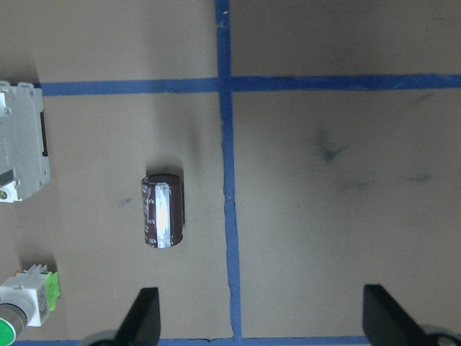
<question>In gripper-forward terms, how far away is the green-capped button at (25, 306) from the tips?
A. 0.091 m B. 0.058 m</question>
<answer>A</answer>
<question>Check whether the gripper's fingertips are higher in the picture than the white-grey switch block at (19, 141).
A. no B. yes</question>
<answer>A</answer>
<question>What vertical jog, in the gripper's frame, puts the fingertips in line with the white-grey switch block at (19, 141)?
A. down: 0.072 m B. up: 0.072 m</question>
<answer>B</answer>
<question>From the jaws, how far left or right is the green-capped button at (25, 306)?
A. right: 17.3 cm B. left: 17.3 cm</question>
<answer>B</answer>
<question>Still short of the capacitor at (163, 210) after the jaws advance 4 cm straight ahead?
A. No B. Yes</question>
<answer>B</answer>
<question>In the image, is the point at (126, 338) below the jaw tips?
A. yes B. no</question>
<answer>A</answer>
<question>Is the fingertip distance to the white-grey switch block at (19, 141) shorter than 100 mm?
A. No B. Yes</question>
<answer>A</answer>
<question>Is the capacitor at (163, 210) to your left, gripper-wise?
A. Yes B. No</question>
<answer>A</answer>
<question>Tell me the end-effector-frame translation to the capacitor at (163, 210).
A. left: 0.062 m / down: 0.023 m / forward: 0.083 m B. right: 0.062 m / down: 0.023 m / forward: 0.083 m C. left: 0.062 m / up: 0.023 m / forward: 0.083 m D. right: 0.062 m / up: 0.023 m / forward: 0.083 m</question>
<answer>C</answer>
